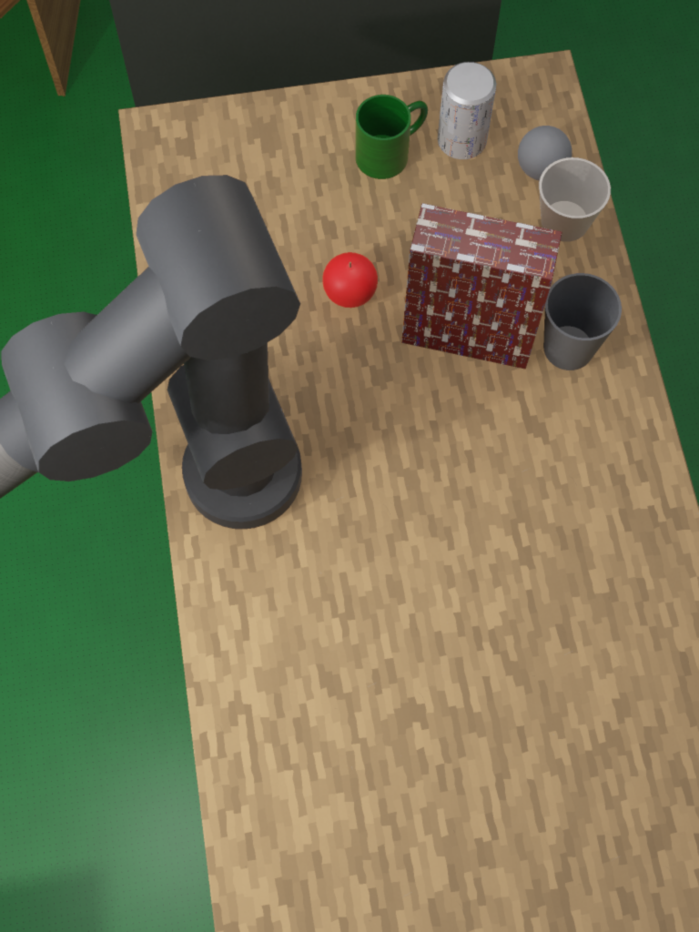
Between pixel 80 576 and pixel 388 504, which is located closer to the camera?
pixel 388 504

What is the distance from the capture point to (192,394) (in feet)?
4.153

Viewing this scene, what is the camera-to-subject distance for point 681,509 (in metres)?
1.510

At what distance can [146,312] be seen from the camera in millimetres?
1076

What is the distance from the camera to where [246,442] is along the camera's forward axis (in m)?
1.303

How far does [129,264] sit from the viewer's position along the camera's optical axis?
241.6cm

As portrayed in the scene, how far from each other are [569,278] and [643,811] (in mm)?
612

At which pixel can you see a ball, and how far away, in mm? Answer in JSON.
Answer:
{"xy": [542, 149], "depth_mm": 1620}

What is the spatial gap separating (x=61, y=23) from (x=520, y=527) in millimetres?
1572

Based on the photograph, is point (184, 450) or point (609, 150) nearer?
point (184, 450)

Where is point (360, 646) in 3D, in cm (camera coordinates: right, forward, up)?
(1.3, 144.8, -20.5)

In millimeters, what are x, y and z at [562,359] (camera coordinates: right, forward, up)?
(258, 1546, 130)

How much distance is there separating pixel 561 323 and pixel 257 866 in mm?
740

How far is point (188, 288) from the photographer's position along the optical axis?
40.67 inches

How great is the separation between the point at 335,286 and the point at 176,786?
36.56 inches

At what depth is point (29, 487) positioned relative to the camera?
88.55 inches

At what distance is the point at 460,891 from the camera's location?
1.350m

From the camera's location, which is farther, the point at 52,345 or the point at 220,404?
the point at 220,404
